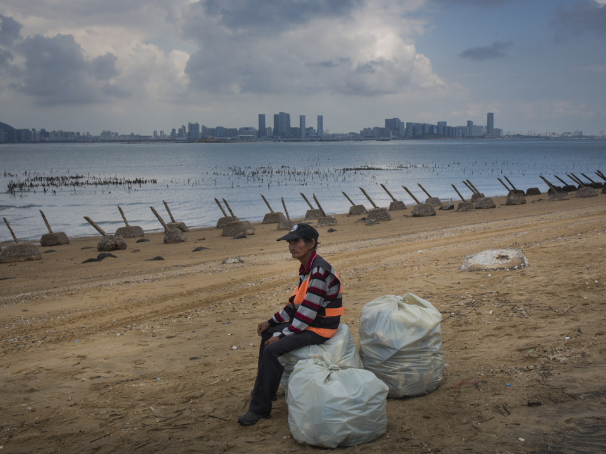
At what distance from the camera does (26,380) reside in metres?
5.52

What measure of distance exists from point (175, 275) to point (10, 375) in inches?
232

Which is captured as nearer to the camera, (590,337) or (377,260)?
(590,337)

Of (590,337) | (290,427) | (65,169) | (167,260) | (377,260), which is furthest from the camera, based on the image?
(65,169)

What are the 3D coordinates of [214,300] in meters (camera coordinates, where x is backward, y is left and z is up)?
(-8.67, 1.46, -1.21)

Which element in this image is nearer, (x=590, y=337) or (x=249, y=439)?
(x=249, y=439)

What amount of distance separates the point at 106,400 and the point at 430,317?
10.1 ft

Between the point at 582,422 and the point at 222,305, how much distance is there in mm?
5523

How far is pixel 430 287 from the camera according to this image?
26.3 feet

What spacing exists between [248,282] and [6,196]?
123 feet

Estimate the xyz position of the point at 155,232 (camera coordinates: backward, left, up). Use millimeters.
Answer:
(-23789, 6683, -244)

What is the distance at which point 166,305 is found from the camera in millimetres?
8508

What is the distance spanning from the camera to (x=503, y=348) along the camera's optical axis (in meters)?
5.40

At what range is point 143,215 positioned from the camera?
3040 centimetres

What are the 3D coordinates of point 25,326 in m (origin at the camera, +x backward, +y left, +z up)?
(-7.76, 4.12, -1.49)

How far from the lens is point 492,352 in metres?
5.34

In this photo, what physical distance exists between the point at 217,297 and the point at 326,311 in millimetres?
4890

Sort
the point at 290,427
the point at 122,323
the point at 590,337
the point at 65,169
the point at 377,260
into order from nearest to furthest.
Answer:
1. the point at 290,427
2. the point at 590,337
3. the point at 122,323
4. the point at 377,260
5. the point at 65,169

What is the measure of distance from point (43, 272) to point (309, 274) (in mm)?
12284

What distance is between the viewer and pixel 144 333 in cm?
704

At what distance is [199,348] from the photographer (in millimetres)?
6276

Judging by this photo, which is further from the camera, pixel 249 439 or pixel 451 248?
pixel 451 248

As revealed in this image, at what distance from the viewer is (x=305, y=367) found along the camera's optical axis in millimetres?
3874
